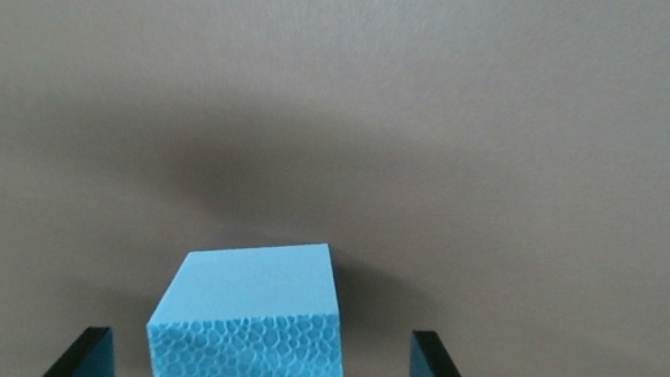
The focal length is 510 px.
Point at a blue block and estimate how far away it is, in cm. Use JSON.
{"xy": [243, 329], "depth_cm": 14.2}
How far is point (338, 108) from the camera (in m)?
0.196
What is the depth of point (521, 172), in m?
0.201
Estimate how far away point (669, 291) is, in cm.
21.1
